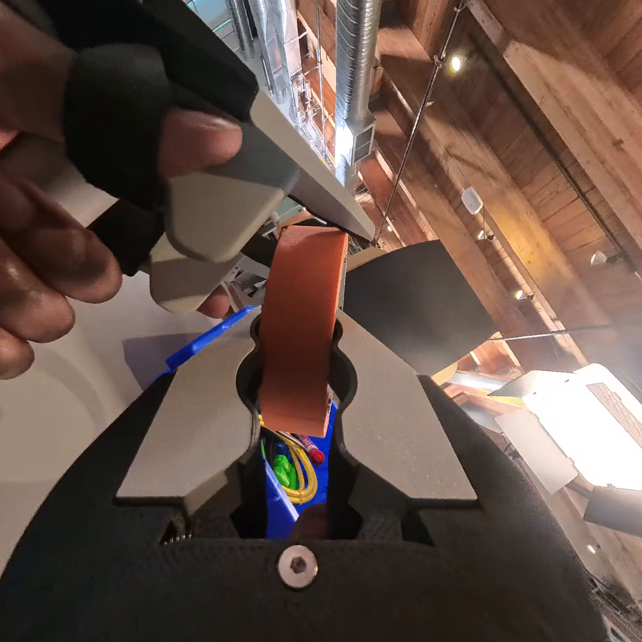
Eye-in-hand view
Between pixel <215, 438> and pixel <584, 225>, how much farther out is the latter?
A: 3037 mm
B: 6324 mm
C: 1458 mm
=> A
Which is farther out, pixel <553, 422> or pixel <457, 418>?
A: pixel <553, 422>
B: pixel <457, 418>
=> A
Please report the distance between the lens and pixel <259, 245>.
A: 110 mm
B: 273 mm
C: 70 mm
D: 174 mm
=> D
